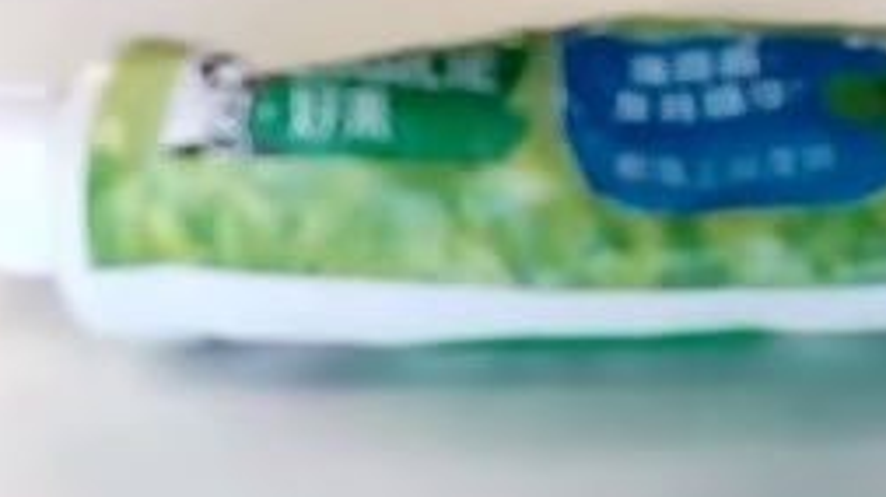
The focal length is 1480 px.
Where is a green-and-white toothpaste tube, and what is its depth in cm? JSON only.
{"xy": [625, 176], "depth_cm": 11.2}
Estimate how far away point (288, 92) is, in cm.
11.6
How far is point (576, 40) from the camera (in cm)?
11.8
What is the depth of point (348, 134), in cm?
11.4
